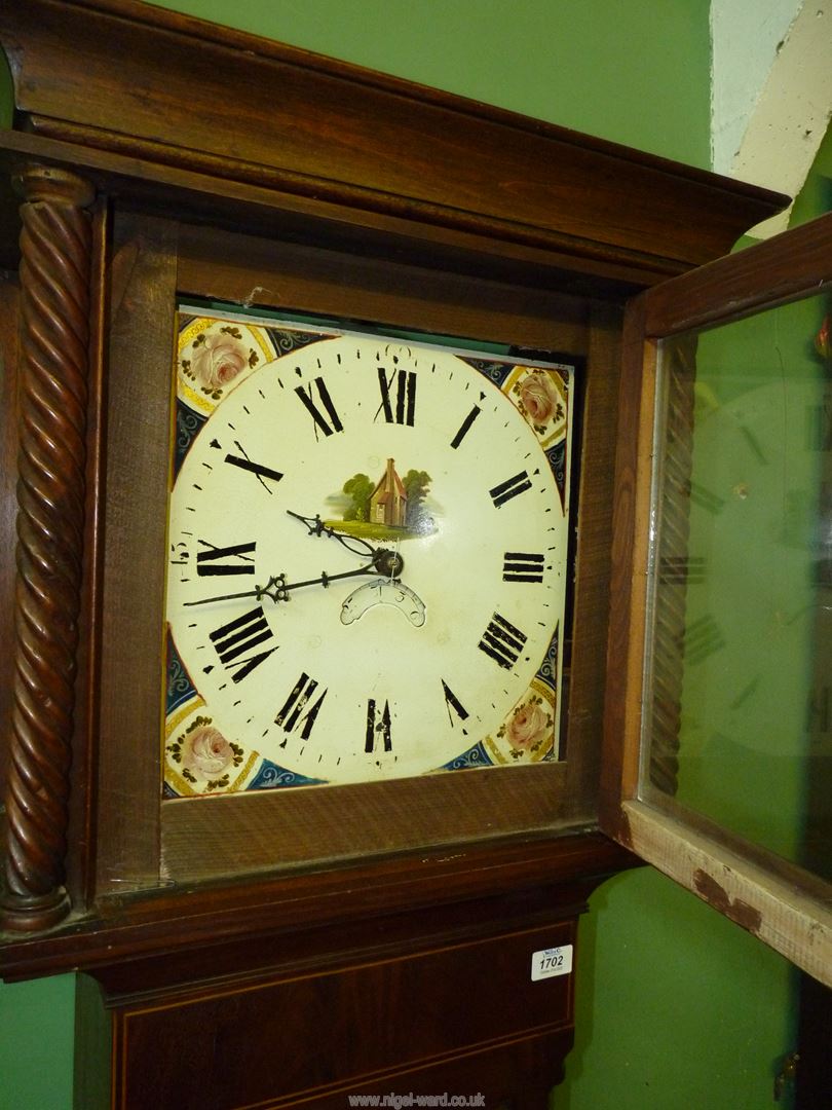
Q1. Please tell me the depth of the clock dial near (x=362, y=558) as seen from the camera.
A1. 653 millimetres

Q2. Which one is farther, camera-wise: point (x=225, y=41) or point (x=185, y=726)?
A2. point (x=185, y=726)

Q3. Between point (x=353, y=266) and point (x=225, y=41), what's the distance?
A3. 161 millimetres

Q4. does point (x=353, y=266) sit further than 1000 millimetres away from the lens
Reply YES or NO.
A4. NO

